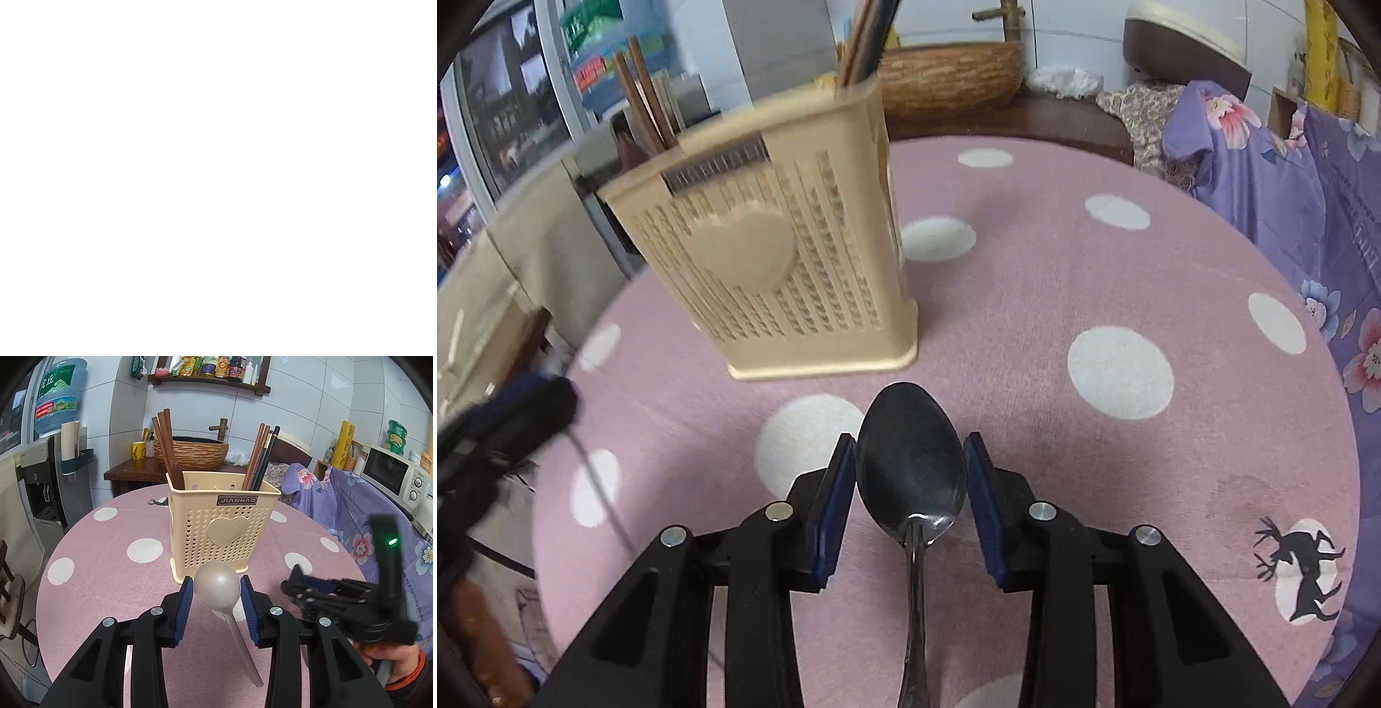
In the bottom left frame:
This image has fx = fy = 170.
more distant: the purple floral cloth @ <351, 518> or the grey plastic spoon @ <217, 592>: the purple floral cloth
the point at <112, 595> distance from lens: 20cm
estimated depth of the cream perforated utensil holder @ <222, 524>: 20cm
